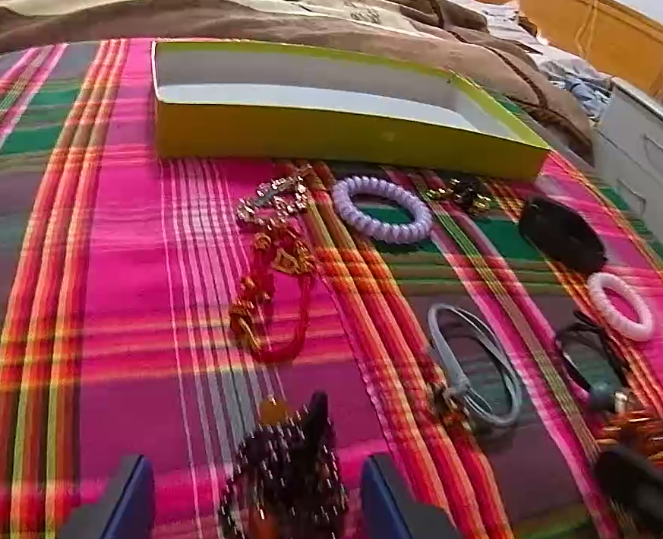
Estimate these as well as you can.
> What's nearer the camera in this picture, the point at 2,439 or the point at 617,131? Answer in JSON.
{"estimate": "point at 2,439"}
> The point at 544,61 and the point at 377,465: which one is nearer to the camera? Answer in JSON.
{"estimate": "point at 377,465"}
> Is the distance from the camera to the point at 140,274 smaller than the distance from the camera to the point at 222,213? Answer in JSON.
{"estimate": true}
